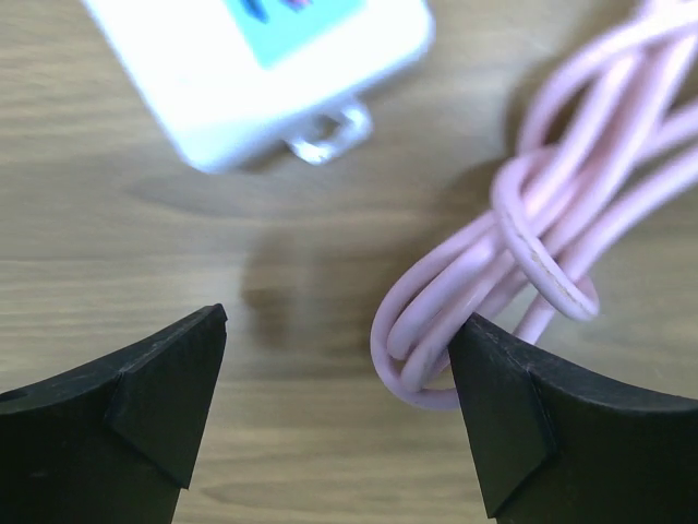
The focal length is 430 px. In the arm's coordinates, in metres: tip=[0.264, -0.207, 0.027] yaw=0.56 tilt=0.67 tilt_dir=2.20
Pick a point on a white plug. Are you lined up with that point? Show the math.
White plug: at (238, 79)
Spot straight below the gripper: (338, 302)
Error right in the picture ≈ -0.023 m
Error up in the picture ≈ 0.074 m
Picture right, in the arm's axes = (cos(yaw), sin(yaw)) = (cos(0.56), sin(0.56)) = (0.847, 0.531)
Picture up, in the arm's axes = (-sin(yaw), cos(yaw)) = (-0.531, 0.847)
Move = error right * picture right + error up * picture up = -0.023 * (0.847, 0.531) + 0.074 * (-0.531, 0.847) = (-0.059, 0.050) m
Goal = tip + move = (0.264, -0.207) + (-0.059, 0.050) = (0.205, -0.157) m
Distance to move = sqrt((-0.059)^2 + 0.050^2) = 0.077 m
Lined up (within 0.02 m)? 0.077 >= 0.02, so no
